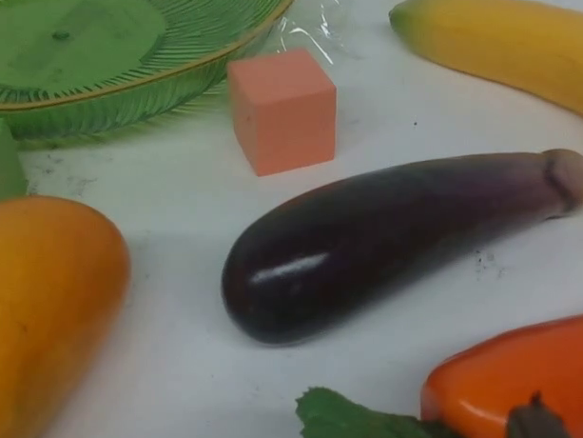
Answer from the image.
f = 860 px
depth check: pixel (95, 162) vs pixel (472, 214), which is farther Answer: pixel (95, 162)
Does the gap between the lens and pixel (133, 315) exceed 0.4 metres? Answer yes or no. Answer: no
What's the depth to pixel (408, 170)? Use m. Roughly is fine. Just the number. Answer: 0.30
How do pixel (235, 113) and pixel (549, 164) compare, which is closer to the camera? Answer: pixel (549, 164)
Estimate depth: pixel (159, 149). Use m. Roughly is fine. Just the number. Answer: 0.37
